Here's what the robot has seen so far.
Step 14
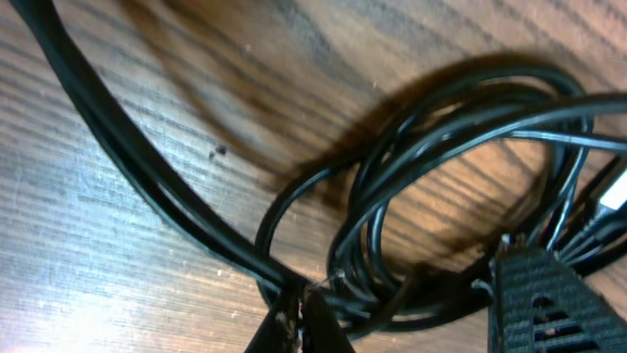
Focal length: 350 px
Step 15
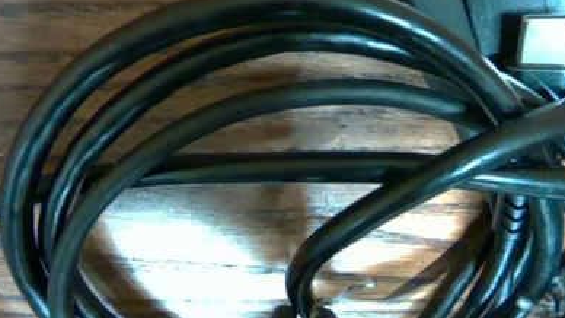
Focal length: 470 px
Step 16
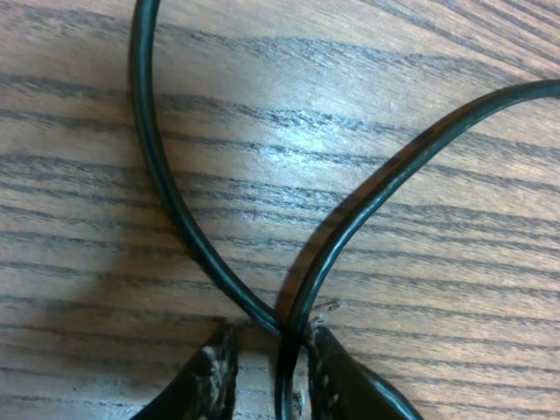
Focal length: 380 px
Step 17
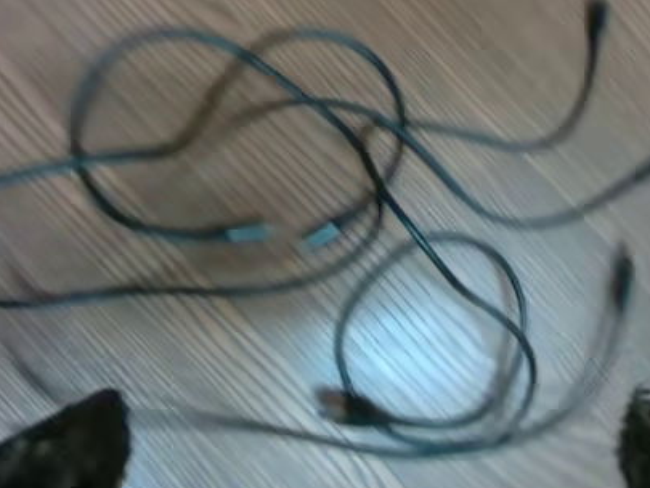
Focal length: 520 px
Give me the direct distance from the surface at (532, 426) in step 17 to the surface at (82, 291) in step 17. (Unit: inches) Approx. 11.7 inches.
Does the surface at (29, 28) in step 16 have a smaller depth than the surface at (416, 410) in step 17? Yes.
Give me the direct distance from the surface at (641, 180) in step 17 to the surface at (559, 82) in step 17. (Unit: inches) Approx. 3.6 inches.
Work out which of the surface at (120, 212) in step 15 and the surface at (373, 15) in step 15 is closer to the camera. The surface at (373, 15) in step 15.
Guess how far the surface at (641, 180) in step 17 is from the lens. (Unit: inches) Approx. 13.5 inches.
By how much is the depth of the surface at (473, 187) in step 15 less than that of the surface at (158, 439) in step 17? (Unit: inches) 9.8 inches.
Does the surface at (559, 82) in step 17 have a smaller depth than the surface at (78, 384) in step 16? No.
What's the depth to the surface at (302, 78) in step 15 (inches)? Approx. 3.4 inches.
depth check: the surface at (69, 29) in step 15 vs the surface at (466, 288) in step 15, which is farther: The surface at (466, 288) in step 15.
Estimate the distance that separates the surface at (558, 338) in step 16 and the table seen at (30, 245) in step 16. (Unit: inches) Approx. 6.0 inches.
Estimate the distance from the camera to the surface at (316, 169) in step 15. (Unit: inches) Approx. 3.5 inches.
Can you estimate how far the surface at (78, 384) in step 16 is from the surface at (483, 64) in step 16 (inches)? Approx. 5.3 inches.
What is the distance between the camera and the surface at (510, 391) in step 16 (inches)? Approx. 4.6 inches.
